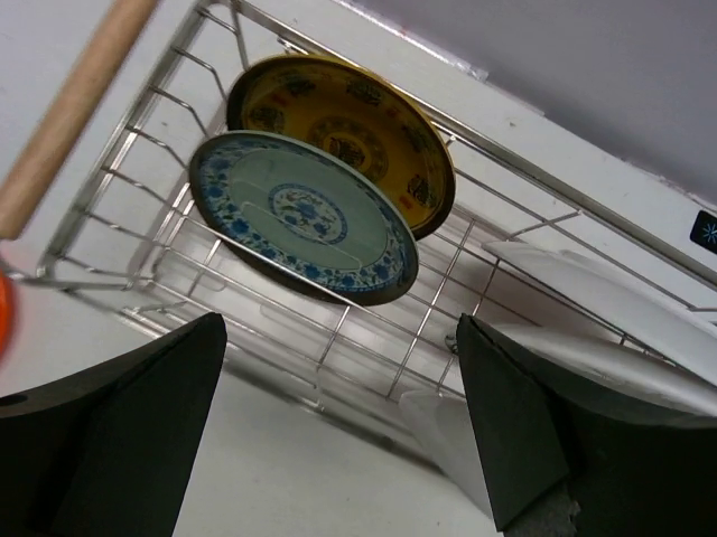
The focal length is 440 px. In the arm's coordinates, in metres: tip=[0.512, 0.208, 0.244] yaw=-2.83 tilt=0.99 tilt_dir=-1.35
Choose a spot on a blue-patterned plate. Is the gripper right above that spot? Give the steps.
Blue-patterned plate: pixel (270, 190)
Spot straight below the gripper: (318, 320)
Gap right in the picture ≈ -0.034 m
Gap up in the picture ≈ 0.078 m
Picture right, in the arm's axes = (cos(yaw), sin(yaw)) = (cos(-2.83), sin(-2.83)) = (-0.952, -0.307)
Picture up, in the arm's axes = (-sin(yaw), cos(yaw)) = (0.307, -0.952)
Move = gap right · picture right + gap up · picture up = -0.034 · (-0.952, -0.307) + 0.078 · (0.307, -0.952) = (0.056, -0.064) m
New position = tip + move = (0.512, 0.208) + (0.056, -0.064) = (0.568, 0.144) m
Length of the move = √(0.056² + (-0.064)²) = 0.085 m
Lined up (within 0.02 m)? 0.085 ≥ 0.02, so no
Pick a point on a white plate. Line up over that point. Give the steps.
White plate: pixel (676, 332)
Spot straight below the gripper: (318, 320)
Gap right in the picture ≈ 0.142 m
Gap up in the picture ≈ -0.004 m
Picture right, in the arm's axes = (cos(yaw), sin(yaw)) = (cos(-2.83), sin(-2.83)) = (-0.952, -0.307)
Picture up, in the arm's axes = (-sin(yaw), cos(yaw)) = (0.307, -0.952)
Move = gap right · picture right + gap up · picture up = 0.142 · (-0.952, -0.307) + (-0.004) · (0.307, -0.952) = (-0.136, -0.040) m
New position = tip + move = (0.512, 0.208) + (-0.136, -0.040) = (0.376, 0.168) m
Length of the move = √((-0.136)² + (-0.040)²) = 0.142 m
Lined up before moving (within 0.02 m)? 0.142 ≥ 0.02, so no
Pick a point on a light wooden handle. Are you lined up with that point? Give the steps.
Light wooden handle: pixel (34, 172)
Spot straight below the gripper: (318, 320)
Gap right in the picture ≈ -0.123 m
Gap up in the picture ≈ 0.059 m
Picture right, in the arm's axes = (cos(yaw), sin(yaw)) = (cos(-2.83), sin(-2.83)) = (-0.952, -0.307)
Picture up, in the arm's axes = (-sin(yaw), cos(yaw)) = (0.307, -0.952)
Move = gap right · picture right + gap up · picture up = -0.123 · (-0.952, -0.307) + 0.059 · (0.307, -0.952) = (0.135, -0.018) m
New position = tip + move = (0.512, 0.208) + (0.135, -0.018) = (0.647, 0.190) m
Length of the move = √(0.135² + (-0.018)²) = 0.136 m
Lined up (within 0.02 m)? 0.136 ≥ 0.02, so no
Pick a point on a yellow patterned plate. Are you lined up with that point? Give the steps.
Yellow patterned plate: pixel (332, 105)
Spot straight below the gripper: (318, 320)
Gap right in the picture ≈ 0.002 m
Gap up in the picture ≈ 0.122 m
Picture right, in the arm's axes = (cos(yaw), sin(yaw)) = (cos(-2.83), sin(-2.83)) = (-0.952, -0.307)
Picture up, in the arm's axes = (-sin(yaw), cos(yaw)) = (0.307, -0.952)
Move = gap right · picture right + gap up · picture up = 0.002 · (-0.952, -0.307) + 0.122 · (0.307, -0.952) = (0.036, -0.117) m
New position = tip + move = (0.512, 0.208) + (0.036, -0.117) = (0.548, 0.091) m
Length of the move = √(0.036² + (-0.117)²) = 0.122 m
Lined up (within 0.02 m)? 0.122 ≥ 0.02, so no
